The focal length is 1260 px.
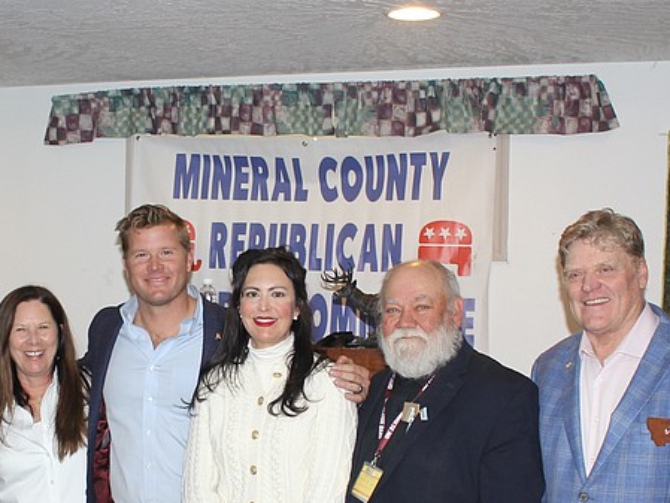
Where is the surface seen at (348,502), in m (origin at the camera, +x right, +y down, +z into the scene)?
(0.03, 0.60, 3.03)

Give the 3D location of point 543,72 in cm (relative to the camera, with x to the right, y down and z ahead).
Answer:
(89, -76, 573)

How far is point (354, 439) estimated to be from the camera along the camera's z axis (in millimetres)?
3070

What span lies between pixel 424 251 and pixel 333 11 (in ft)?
4.80

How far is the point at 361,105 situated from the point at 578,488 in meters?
3.11

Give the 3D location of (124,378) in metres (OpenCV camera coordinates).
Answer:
(-0.55, 0.33, 3.26)

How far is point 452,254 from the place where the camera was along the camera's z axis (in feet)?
18.9

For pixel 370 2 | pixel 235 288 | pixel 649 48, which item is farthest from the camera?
pixel 649 48

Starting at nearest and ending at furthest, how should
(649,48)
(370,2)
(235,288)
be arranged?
1. (235,288)
2. (370,2)
3. (649,48)

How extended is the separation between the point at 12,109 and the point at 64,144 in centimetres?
37

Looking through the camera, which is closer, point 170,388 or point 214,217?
point 170,388

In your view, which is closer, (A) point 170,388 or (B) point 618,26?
(A) point 170,388

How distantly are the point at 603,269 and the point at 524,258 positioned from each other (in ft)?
9.11

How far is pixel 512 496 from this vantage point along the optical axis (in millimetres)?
2910

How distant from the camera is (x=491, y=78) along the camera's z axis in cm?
574

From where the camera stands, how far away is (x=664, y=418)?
2923 mm

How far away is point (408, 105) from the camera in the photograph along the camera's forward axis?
5.79 meters

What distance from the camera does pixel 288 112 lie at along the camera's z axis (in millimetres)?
5864

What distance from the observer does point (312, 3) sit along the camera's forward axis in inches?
180

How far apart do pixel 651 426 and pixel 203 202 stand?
3381 millimetres

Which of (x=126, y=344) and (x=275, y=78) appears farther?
(x=275, y=78)

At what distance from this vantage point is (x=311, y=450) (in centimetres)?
302

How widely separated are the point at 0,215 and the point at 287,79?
5.28ft
